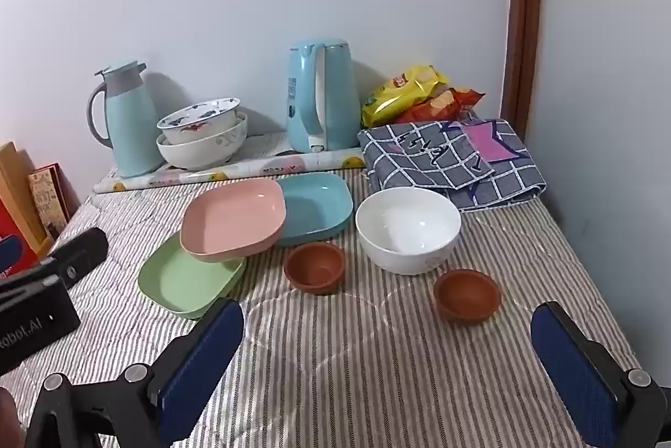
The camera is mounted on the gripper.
Edge to edge, the white bowl @ (408, 227) spans 4.6 in.
The pale blue thermos jug @ (131, 117) and the small brown bowl @ (316, 265) differ in depth, and the closer of them is the small brown bowl.
The vector from the pale blue thermos jug @ (131, 117) to the blue kettle @ (323, 97) has a length of 16.0 in.
